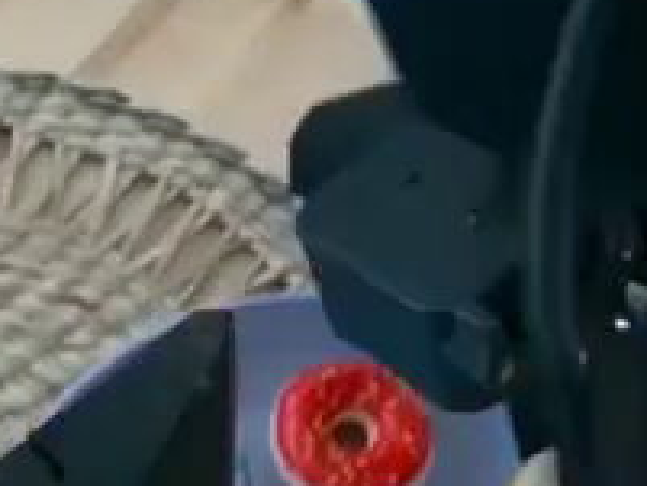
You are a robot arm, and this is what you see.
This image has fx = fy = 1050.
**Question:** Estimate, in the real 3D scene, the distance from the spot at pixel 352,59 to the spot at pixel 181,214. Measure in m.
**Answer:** approx. 0.110 m

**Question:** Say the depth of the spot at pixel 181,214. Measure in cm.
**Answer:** approx. 38.6 cm

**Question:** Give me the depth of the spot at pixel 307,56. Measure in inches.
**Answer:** approx. 17.4 in

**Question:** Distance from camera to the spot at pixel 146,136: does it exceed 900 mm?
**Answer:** no

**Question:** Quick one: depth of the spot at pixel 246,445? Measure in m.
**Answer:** approx. 0.333 m

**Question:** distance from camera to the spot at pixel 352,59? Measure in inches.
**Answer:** approx. 17.5 in

